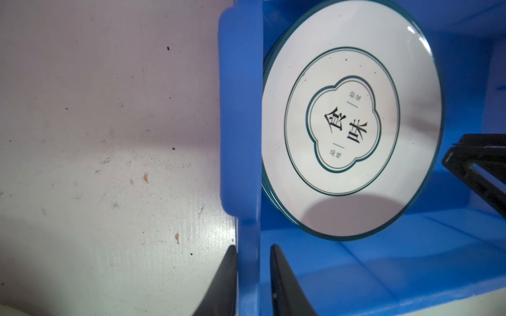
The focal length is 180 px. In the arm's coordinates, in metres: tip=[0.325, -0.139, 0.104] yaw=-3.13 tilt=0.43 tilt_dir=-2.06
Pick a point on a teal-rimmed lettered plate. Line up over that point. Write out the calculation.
Teal-rimmed lettered plate: pixel (354, 100)
Going straight down, the gripper lands at: (252, 257)
Error right in the image ≈ 0.115 m
Error up in the image ≈ 0.093 m
Image right, in the arm's axes = (cos(yaw), sin(yaw)) = (cos(-3.13), sin(-3.13)) = (-1.000, -0.012)
Image up, in the arm's axes = (-sin(yaw), cos(yaw)) = (0.012, -1.000)
Move = error right × image right + error up × image up = 0.115 × (-1.000, -0.012) + 0.093 × (0.012, -1.000) = (-0.114, -0.094) m
Target = tip + move = (0.325, -0.139) + (-0.114, -0.094) = (0.211, -0.233) m
Distance to move = √((-0.114)² + (-0.094)²) = 0.148 m
Lined up before the move (within 0.02 m)? 0.148 ≥ 0.02, so no
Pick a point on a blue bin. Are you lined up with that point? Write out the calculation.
Blue bin: pixel (434, 259)
Going straight down, the gripper lands at: (252, 257)
Error right in the image ≈ 0.164 m
Error up in the image ≈ -0.038 m
Image right, in the arm's axes = (cos(yaw), sin(yaw)) = (cos(-3.13), sin(-3.13)) = (-1.000, -0.012)
Image up, in the arm's axes = (-sin(yaw), cos(yaw)) = (0.012, -1.000)
Move = error right × image right + error up × image up = 0.164 × (-1.000, -0.012) + (-0.038) × (0.012, -1.000) = (-0.164, 0.036) m
Target = tip + move = (0.325, -0.139) + (-0.164, 0.036) = (0.161, -0.103) m
Distance to move = √((-0.164)² + 0.036²) = 0.168 m
Lined up (within 0.02 m)? 0.168 ≥ 0.02, so no
